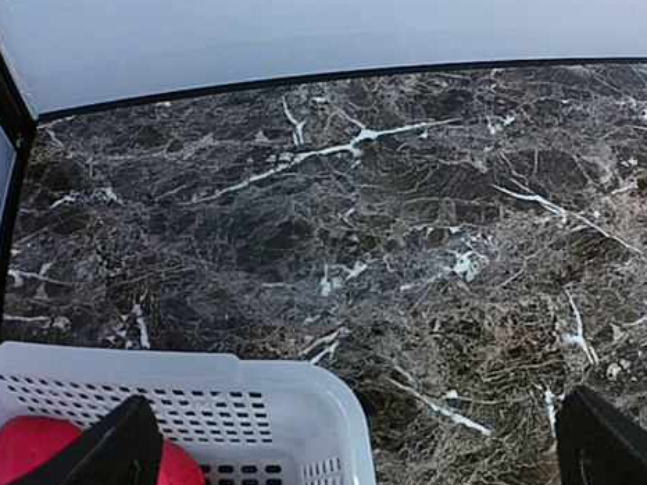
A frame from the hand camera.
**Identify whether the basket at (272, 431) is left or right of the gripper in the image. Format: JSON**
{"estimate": "left"}

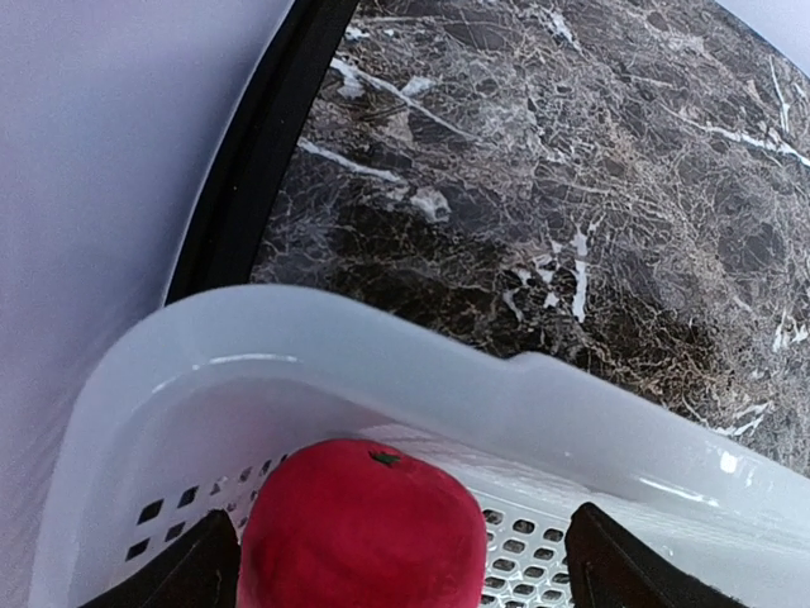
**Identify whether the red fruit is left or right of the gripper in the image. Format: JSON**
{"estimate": "left"}

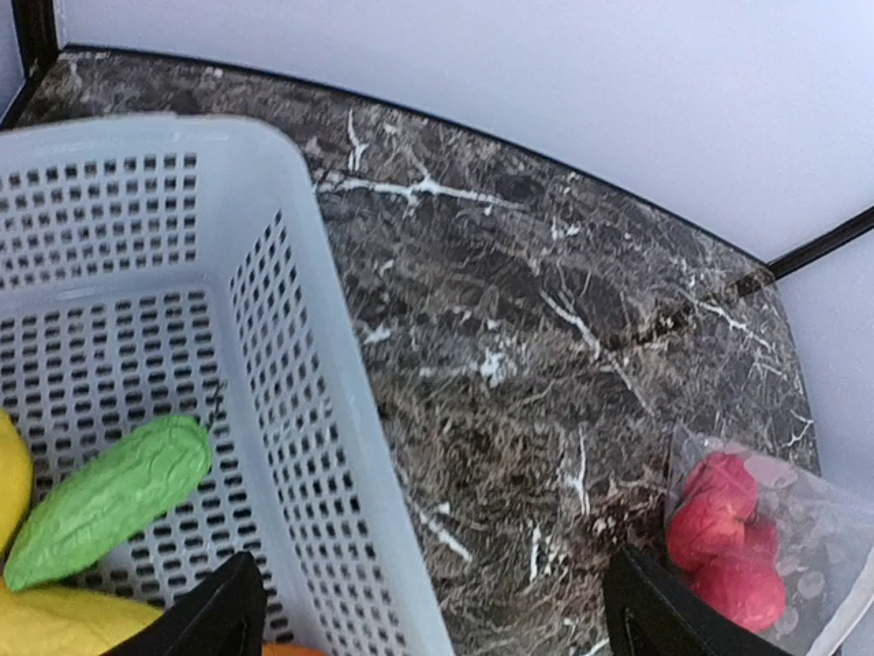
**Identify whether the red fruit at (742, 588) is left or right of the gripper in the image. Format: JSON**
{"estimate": "right"}

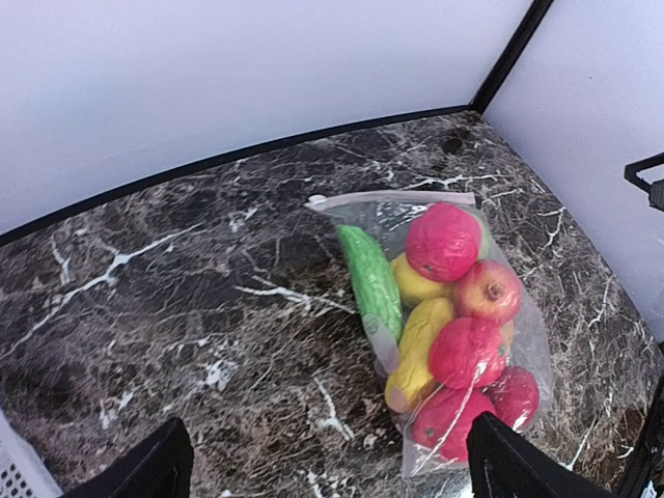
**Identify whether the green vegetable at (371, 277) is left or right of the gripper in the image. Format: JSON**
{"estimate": "right"}

